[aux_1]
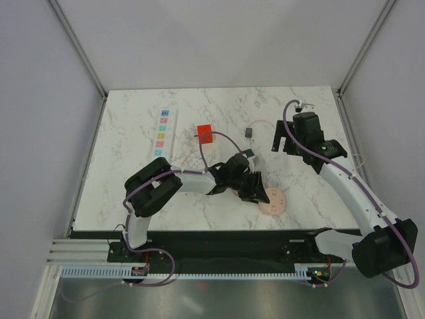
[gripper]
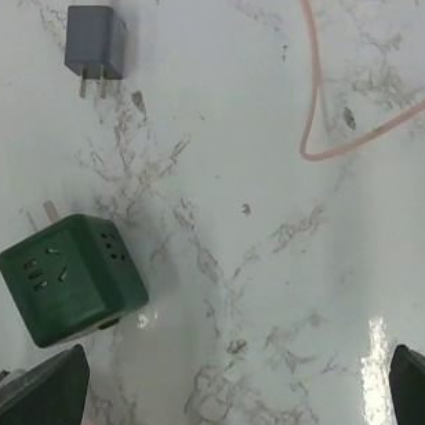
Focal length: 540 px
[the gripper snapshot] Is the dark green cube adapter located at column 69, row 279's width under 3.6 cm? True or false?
False.
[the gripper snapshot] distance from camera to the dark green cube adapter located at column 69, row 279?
28.3 cm.
